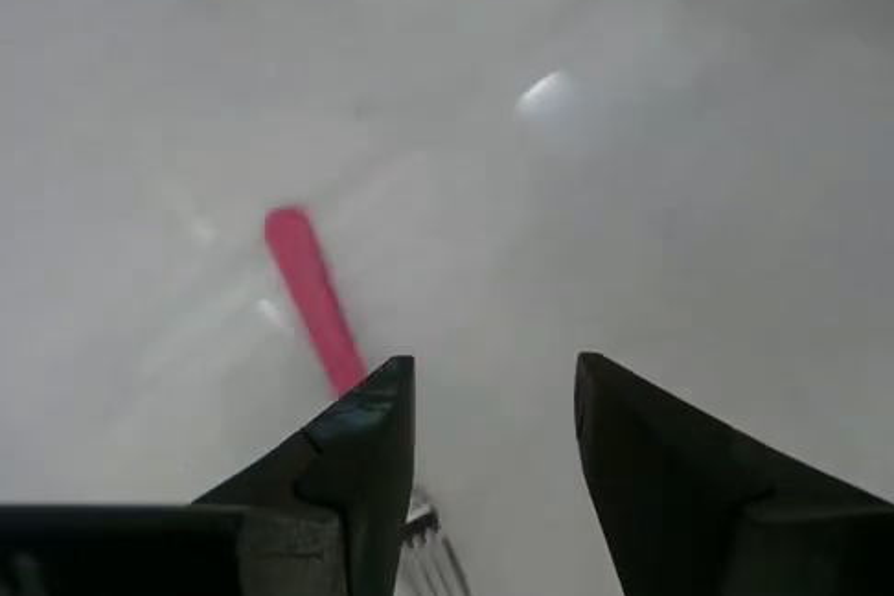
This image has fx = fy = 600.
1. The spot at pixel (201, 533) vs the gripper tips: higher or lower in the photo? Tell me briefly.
The spot at pixel (201, 533) is lower in the photo.
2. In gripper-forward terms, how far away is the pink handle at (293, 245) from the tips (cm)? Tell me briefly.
The pink handle at (293, 245): 14.6 centimeters.
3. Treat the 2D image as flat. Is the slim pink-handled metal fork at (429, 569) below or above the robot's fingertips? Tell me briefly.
The slim pink-handled metal fork at (429, 569) appears below the robot's fingertips in the 2D image.
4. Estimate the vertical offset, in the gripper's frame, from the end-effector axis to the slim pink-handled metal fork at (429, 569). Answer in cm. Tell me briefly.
It's 14.7 centimeters down.
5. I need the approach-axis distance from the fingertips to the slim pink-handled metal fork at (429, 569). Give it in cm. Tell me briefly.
Looks like 10.0 centimeters.
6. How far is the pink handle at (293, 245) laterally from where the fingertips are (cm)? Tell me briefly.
Approximately 6.9 centimeters to the left.
